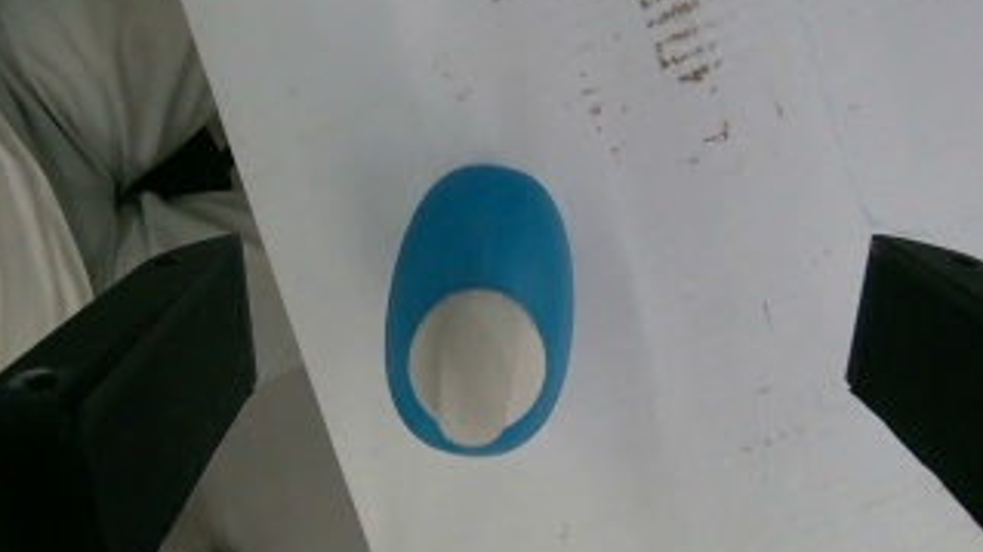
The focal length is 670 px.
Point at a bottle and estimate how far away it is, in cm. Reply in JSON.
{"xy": [482, 303], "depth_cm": 16.0}
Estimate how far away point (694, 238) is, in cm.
34.9
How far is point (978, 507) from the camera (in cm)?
7.7
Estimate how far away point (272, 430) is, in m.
1.071
